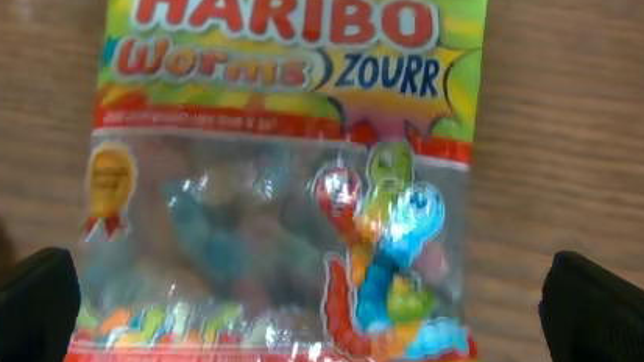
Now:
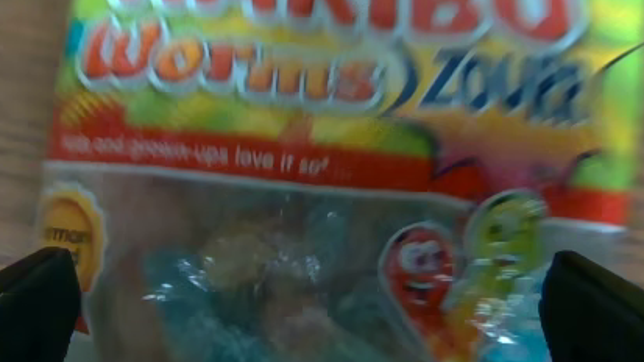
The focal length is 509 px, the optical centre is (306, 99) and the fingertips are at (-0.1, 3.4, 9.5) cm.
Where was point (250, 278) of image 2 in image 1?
[228, 196]
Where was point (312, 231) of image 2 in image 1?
[268, 165]
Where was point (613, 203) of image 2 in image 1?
[460, 149]
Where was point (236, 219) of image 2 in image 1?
[219, 159]
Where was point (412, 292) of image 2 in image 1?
[333, 205]
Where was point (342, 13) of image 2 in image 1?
[285, 30]
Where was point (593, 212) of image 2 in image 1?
[446, 154]
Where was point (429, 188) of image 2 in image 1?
[340, 137]
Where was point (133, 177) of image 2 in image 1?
[151, 135]
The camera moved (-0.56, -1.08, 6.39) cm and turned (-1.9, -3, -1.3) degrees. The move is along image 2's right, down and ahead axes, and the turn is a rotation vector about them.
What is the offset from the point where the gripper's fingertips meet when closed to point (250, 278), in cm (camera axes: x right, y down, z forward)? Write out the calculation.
Match in image 1: (228, 196)
Lens distortion: small
With the camera's turn undone = (228, 196) rotated by (1.9, 3, 1.3) degrees = (253, 177)
Shift in y = 177 − 278 = -101 px
Pixels from centre = 177 − 99 = 78 px
Depth = (focal length × move down − pixels from centre × move ahead) ÷ shift = (509 × (-1.08) − 78 × 6.39) ÷ (-101) = (-549.72 − 498.42) ÷ (-101) = -1048.14 ÷ (-101) = 10.4 cm
Right of the camera = (x − centre x) × depth ÷ focal length = (250 − 306) × 10.4 ÷ 509 = -1.1 cm
Down from the camera = (y − centre y) × depth ÷ focal length = (278 − 99) × 10.4 ÷ 509 = 3.7 cm
Offset = (right, down, depth) − fingertips = (-1.1, 3.7, 10.4) − (-0.1, 3.4, 9.5) = (-1.0, 0.3, 0.9) cm
Between the fingers? maybe
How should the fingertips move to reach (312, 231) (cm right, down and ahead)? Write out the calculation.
Match in image 1: (268, 165)
Lens distortion: small
With the camera's turn undone = (268, 165) rotated by (1.9, 3, 1.3) degrees = (294, 147)
Shift in y = 147 − 231 = -84 px
Pixels from centre = 147 − 99 = 48 px
Depth = (focal length × move down − pixels from centre × move ahead) ÷ shift = (509 × (-1.08) − 48 × 6.39) ÷ (-84) = (-549.72 − 306.72) ÷ (-84) = -856.44 ÷ (-84) = 10.2 cm
Right of the camera = (x − centre x) × depth ÷ focal length = (312 − 306) × 10.2 ÷ 509 = 0.1 cm
Down from the camera = (y − centre y) × depth ÷ focal length = (231 − 99) × 10.2 ÷ 509 = 2.6 cm
Offset = (right, down, depth) − fingertips = (0.1, 2.6, 10.2) − (-0.1, 3.4, 9.5) = (0.2, -0.8, 0.7) cm
Between the fingers? maybe
